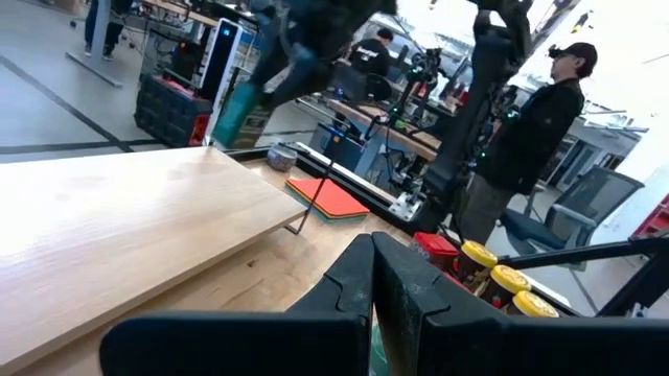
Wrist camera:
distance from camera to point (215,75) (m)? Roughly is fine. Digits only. 2.94
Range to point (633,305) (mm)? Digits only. 571
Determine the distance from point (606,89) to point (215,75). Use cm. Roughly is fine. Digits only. 388
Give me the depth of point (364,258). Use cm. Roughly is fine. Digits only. 9
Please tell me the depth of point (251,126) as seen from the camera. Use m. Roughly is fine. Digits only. 0.40
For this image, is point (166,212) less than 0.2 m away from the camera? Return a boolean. false
